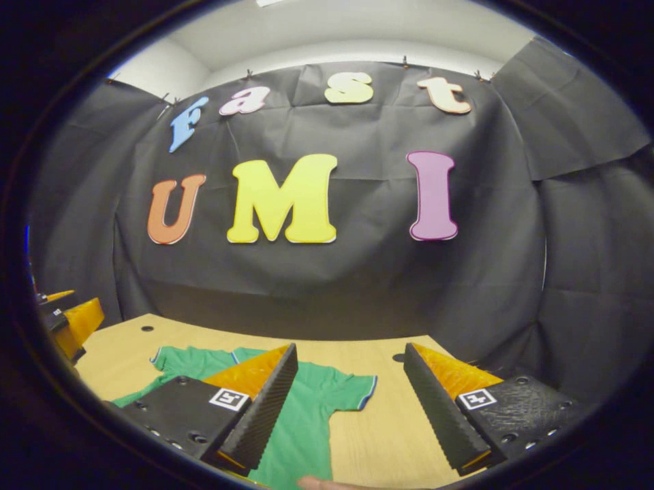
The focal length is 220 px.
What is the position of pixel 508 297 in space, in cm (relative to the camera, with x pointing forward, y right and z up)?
(53.6, 59.1, -18.0)

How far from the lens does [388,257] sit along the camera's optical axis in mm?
598

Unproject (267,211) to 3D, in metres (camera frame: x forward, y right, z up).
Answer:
(0.634, -0.174, 0.114)

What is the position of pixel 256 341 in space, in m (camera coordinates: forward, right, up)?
(0.601, -0.222, -0.325)

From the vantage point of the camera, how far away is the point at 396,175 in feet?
1.968

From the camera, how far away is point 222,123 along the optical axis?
2.183 ft

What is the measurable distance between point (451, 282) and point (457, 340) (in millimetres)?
230

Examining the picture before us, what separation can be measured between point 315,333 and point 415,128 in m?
0.802

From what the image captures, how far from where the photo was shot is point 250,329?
636 mm

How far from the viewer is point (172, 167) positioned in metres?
0.659

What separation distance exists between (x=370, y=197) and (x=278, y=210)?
265 millimetres

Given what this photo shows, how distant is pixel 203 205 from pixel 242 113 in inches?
16.31

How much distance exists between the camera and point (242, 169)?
644 mm

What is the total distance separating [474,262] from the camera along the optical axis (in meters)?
0.564

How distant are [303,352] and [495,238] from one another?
689 millimetres

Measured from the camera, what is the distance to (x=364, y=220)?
0.606m

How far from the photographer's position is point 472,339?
0.561 meters

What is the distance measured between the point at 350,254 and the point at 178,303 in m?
0.631
